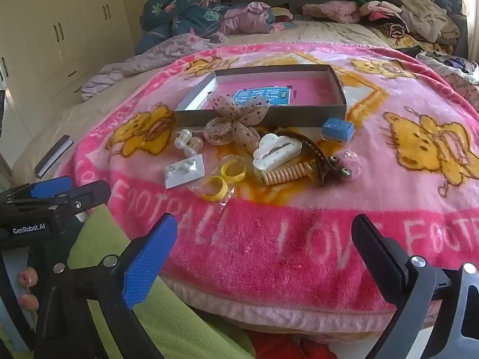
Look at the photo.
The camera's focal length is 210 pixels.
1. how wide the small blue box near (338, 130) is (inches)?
approximately 1.9 inches
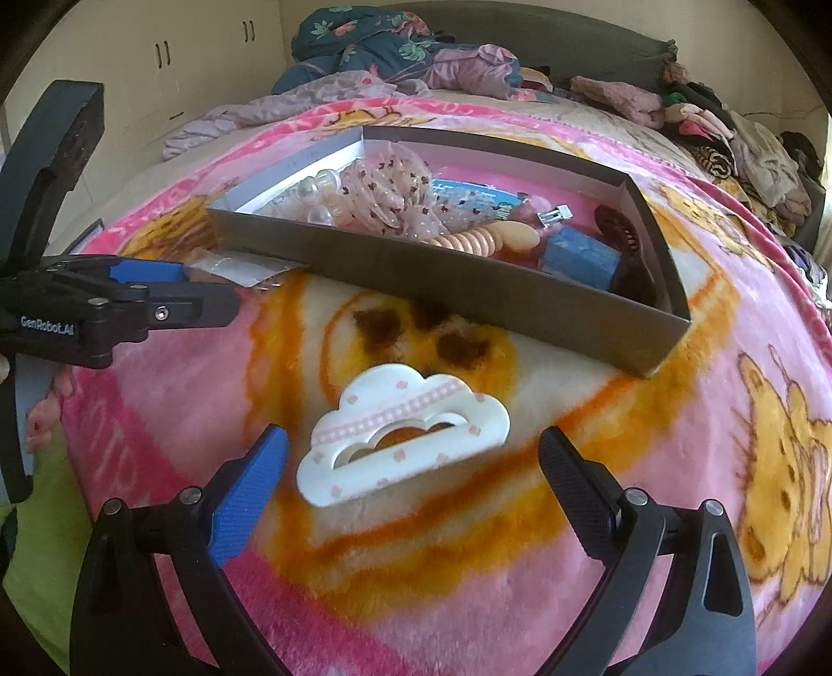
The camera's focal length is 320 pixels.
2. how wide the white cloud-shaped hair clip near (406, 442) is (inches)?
approximately 1.6 inches
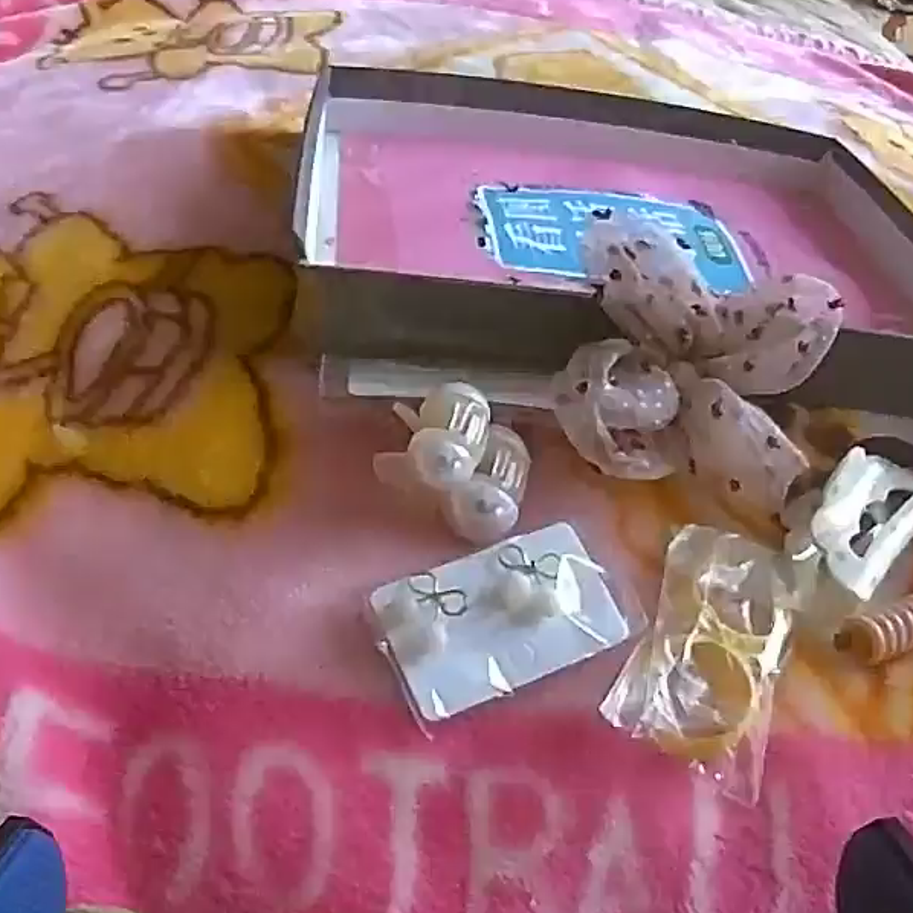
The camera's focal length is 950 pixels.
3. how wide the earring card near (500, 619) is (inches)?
approximately 1.6 inches
